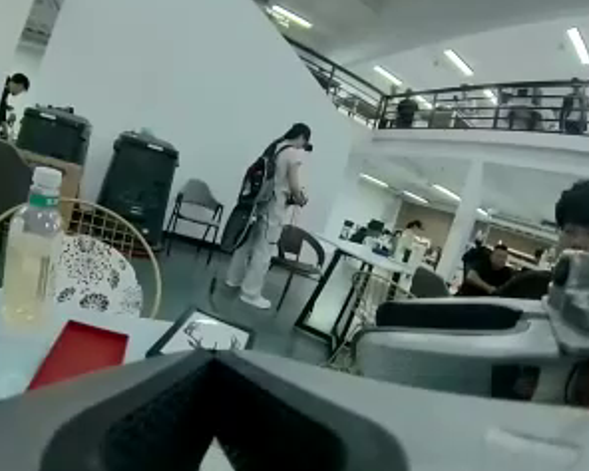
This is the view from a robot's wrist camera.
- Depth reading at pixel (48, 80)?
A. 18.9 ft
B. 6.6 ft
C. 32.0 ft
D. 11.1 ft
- B. 6.6 ft
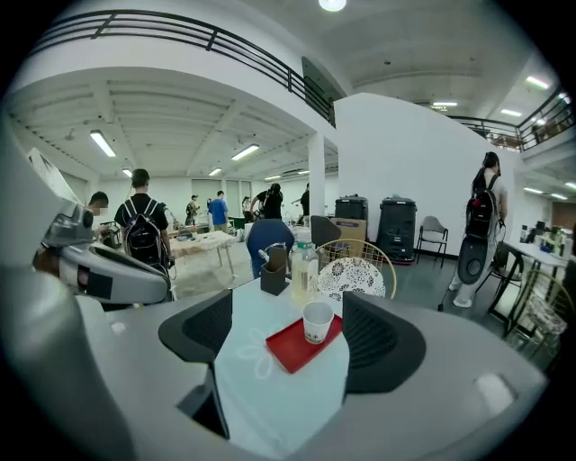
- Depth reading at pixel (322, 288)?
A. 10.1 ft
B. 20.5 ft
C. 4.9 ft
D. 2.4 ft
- D. 2.4 ft
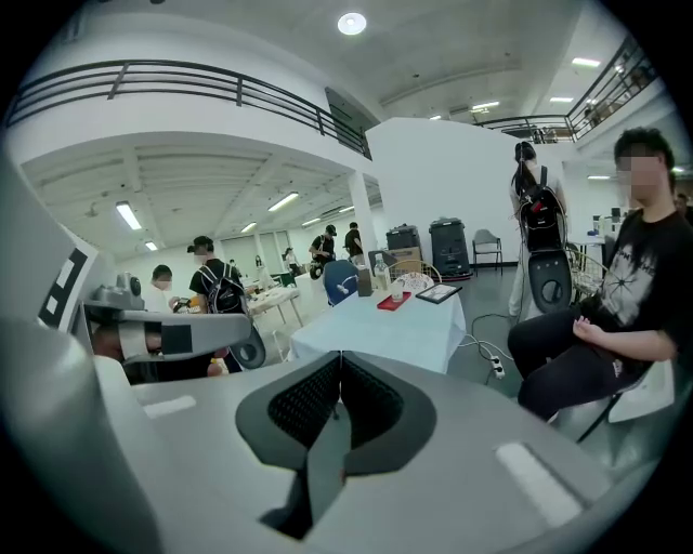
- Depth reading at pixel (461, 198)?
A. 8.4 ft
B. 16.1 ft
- A. 8.4 ft
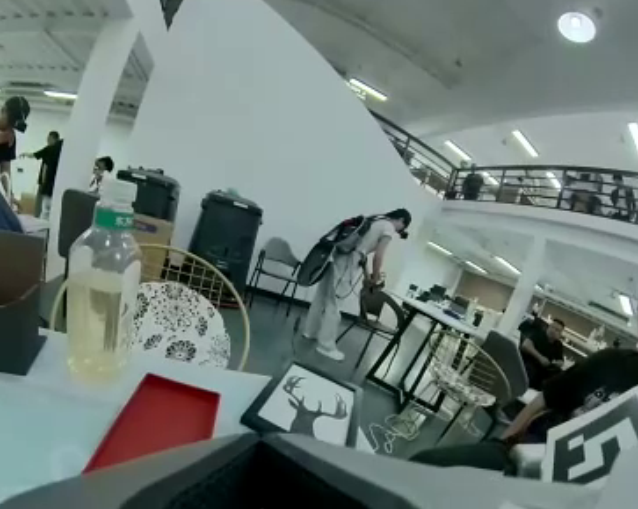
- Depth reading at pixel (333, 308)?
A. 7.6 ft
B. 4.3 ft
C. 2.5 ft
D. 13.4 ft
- A. 7.6 ft
